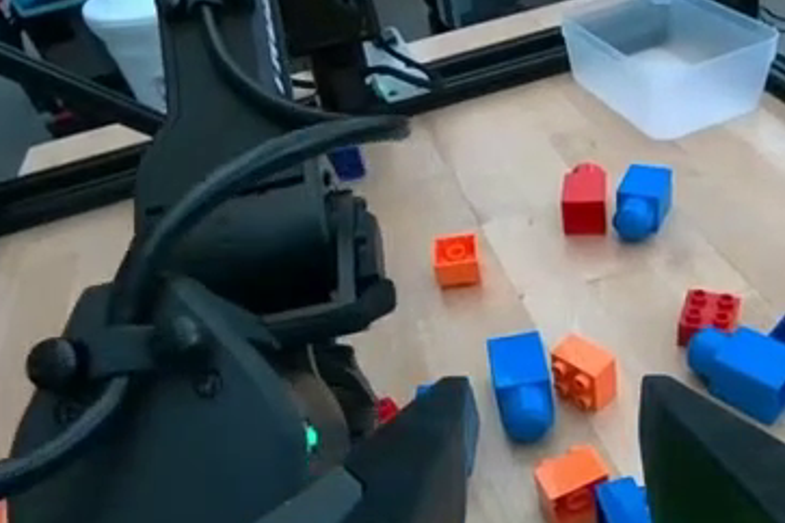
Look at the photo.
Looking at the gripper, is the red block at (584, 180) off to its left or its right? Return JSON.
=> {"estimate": "right"}
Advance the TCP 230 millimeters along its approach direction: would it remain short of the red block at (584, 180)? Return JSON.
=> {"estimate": true}
